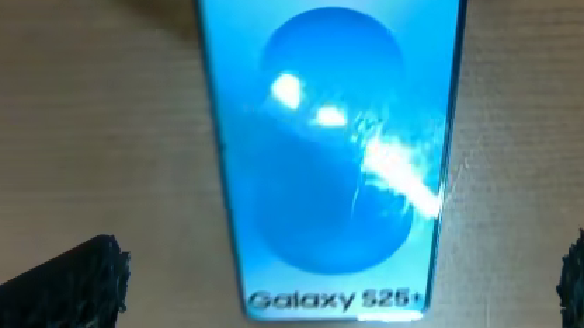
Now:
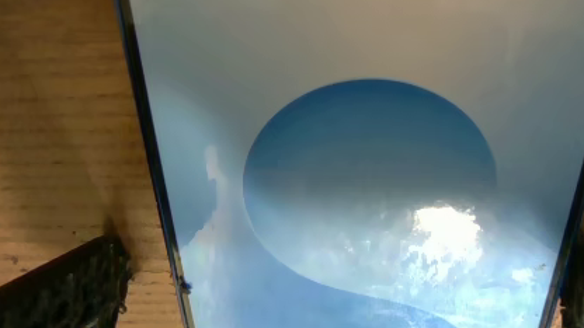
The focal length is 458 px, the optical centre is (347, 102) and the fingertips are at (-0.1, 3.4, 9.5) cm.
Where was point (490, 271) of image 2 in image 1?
[408, 128]
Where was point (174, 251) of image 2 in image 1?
[217, 122]
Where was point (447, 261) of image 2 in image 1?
[380, 122]
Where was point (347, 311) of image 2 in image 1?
[328, 158]
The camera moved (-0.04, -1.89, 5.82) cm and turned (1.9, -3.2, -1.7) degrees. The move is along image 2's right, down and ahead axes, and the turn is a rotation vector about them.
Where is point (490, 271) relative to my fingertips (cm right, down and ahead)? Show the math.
In image 1: (408, 128)
Lens distortion: small
Without the rotation = (408, 128) rotated by (-1.9, 3.2, 1.7) degrees = (433, 146)
Shift in y = 146 - 271 = -125 px
Pixels from centre = 146 - 102 = 44 px
Depth = (focal length * move down - pixels from centre * move ahead) / shift = (458 * (-1.89) - 44 * 5.82) / (-125) = (-865.62 - 256.08) / (-125) = -1121.7 / (-125) = 9.0 cm
Right of the camera = (x - centre x) * depth / focal length = (490 - 347) * 9.0 / 458 = 2.8 cm
Down from the camera = (y - centre y) * depth / focal length = (271 - 102) * 9.0 / 458 = 3.3 cm
From the fingertips = (right, down, depth) - fingertips = (2.8, 3.3, 9.0) - (-0.1, 3.4, 9.5) = (2.9, -0.1, -0.5) cm
Would closing now pinch that exact spot? maybe
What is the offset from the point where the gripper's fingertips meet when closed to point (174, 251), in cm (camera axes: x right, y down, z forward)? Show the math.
In image 1: (217, 122)
Lens distortion: small
Without the rotation = (217, 122) rotated by (-1.9, 3.2, 1.7) degrees = (243, 133)
Shift in y = 133 - 251 = -118 px
Pixels from centre = 133 - 102 = 31 px
Depth = (focal length * move down - pixels from centre * move ahead) / shift = (458 * (-1.89) - 31 * 5.82) / (-118) = (-865.62 - 180.42) / (-118) = -1046.04 / (-118) = 8.9 cm
Right of the camera = (x - centre x) * depth / focal length = (174 - 347) * 8.9 / 458 = -3.4 cm
Down from the camera = (y - centre y) * depth / focal length = (251 - 102) * 8.9 / 458 = 2.9 cm
From the fingertips = (right, down, depth) - fingertips = (-3.4, 2.9, 8.9) - (-0.1, 3.4, 9.5) = (-3.3, -0.5, -0.6) cm
Would closing now pinch that exact spot? maybe
